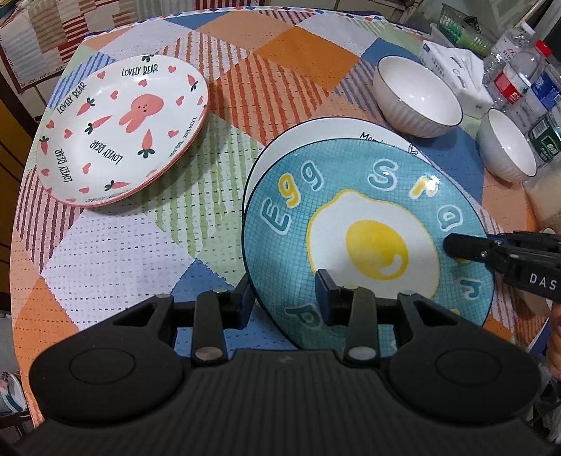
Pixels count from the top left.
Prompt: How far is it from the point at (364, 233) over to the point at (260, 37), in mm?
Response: about 329mm

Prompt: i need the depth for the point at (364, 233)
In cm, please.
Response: about 19.7cm

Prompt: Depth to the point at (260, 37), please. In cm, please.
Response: about 33.0cm

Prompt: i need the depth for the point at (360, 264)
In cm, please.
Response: about 18.5cm

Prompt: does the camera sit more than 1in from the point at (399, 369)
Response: yes

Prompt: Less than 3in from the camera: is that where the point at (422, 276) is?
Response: no

